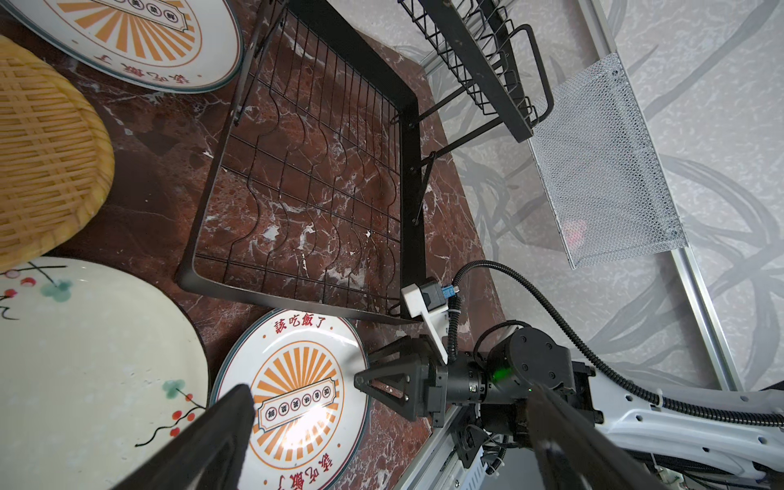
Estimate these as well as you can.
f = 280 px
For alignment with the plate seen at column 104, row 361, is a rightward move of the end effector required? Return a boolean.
False
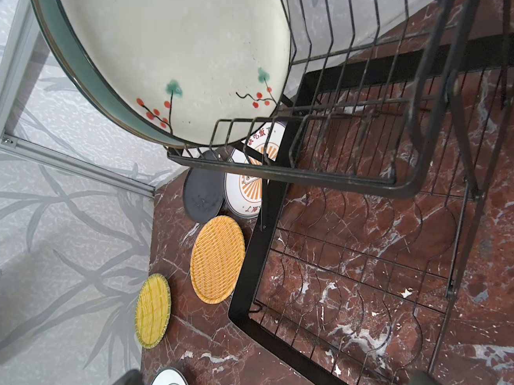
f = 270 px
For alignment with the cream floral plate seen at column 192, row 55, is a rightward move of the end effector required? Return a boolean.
False
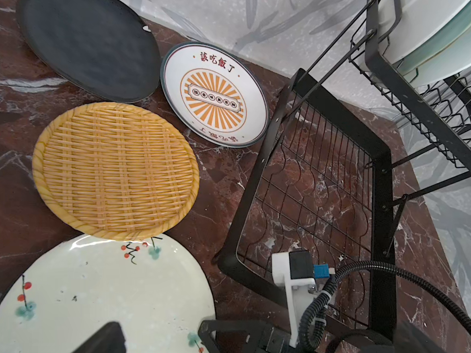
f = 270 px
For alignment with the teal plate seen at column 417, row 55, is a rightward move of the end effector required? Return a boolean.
True
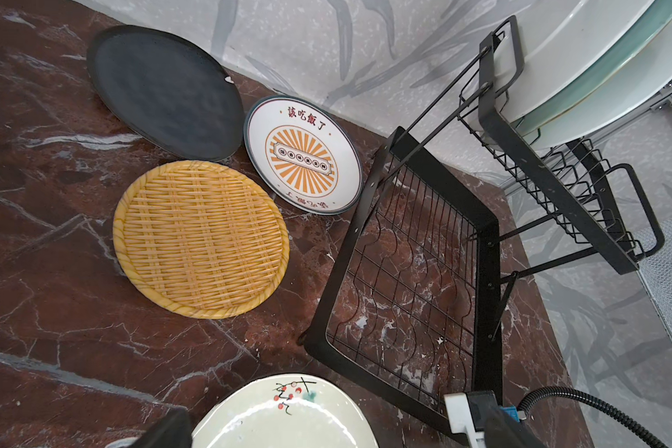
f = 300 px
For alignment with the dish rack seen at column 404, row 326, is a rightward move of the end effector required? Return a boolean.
True
